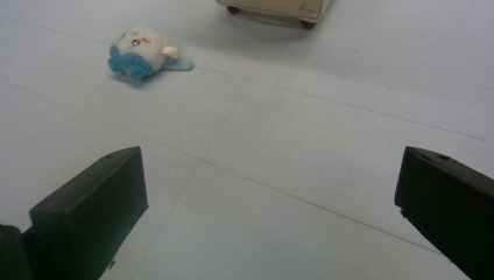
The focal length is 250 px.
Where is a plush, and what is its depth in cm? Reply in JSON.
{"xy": [141, 55], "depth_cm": 24.1}
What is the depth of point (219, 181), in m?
0.193
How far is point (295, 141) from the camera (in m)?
0.202
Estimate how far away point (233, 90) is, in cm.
23.9
